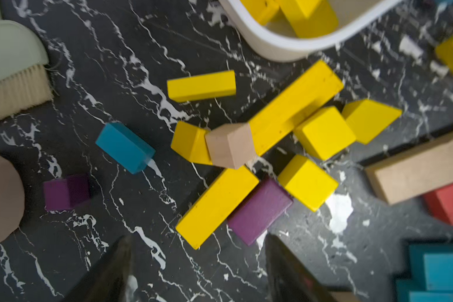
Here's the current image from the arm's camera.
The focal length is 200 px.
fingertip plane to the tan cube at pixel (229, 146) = 7.4 centimetres.
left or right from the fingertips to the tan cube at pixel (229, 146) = Right.
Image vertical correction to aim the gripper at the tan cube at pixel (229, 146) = Up.
